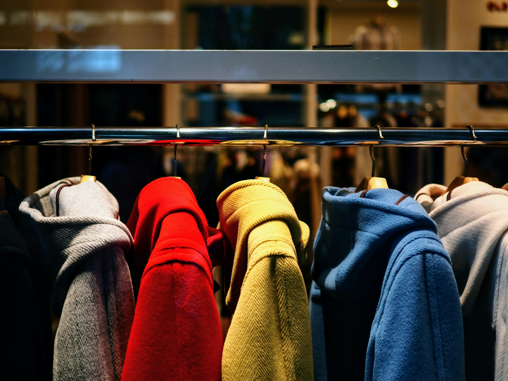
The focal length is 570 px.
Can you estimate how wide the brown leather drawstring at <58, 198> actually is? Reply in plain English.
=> roughly 7 mm
